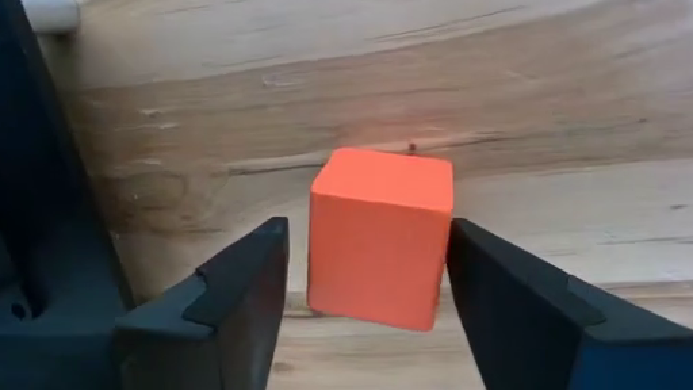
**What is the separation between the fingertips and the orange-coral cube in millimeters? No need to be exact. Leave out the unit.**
15

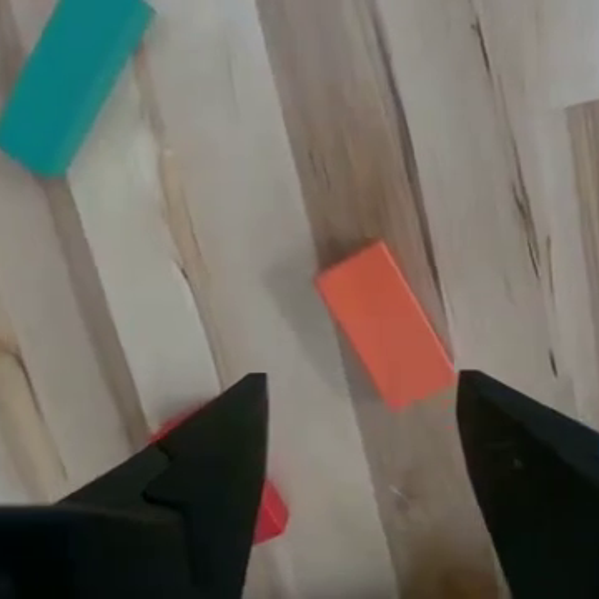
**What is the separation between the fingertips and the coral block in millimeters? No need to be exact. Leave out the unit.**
96

